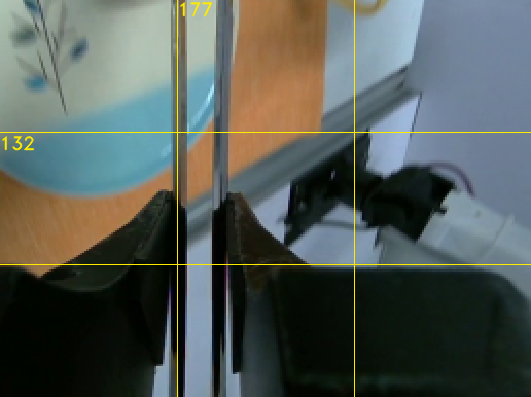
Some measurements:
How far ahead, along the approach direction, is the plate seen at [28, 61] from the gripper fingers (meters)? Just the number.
0.096

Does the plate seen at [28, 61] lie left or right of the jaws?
left

